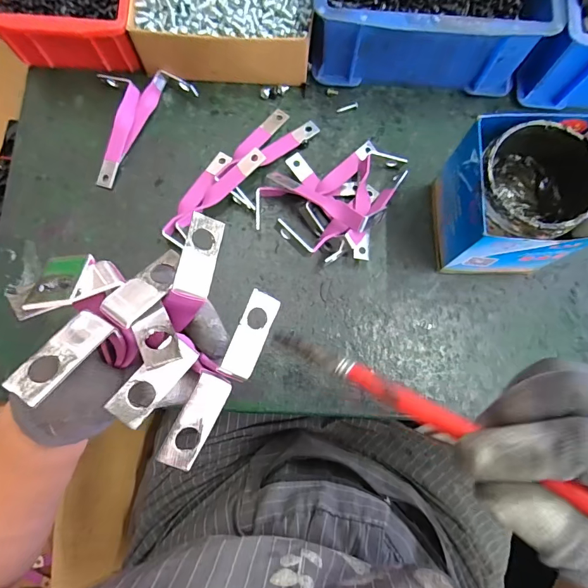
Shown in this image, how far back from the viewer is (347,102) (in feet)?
1.322

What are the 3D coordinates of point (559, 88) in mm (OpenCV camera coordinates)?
(255, -197, 386)

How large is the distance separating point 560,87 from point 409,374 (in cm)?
31.1

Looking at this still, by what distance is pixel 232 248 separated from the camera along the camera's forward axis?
1.212 feet

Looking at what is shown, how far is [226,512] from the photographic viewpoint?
1.195 feet

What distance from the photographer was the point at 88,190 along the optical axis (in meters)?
0.384

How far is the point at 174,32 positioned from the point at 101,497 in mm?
515

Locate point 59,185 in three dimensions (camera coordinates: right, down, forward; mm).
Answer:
(-224, -103, 385)

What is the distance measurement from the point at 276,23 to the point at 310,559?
43.3cm

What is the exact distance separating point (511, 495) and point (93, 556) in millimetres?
513

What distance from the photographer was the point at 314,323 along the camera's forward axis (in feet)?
1.172

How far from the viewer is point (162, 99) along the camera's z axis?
0.405m

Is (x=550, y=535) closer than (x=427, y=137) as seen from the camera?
Yes

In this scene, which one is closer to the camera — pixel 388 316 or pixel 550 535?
pixel 550 535

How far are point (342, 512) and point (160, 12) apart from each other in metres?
0.476

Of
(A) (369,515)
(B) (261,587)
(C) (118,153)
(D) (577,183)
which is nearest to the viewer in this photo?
(B) (261,587)

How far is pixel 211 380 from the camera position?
0.551 feet

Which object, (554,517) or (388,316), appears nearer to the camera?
(554,517)

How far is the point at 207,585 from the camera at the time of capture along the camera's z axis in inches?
8.92

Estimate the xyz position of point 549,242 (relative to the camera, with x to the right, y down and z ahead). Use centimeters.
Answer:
(17.9, -3.6, 27.5)

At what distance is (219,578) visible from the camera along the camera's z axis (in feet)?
0.765

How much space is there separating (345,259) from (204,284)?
0.219 meters

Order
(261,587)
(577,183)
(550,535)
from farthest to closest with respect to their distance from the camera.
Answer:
1. (577,183)
2. (261,587)
3. (550,535)
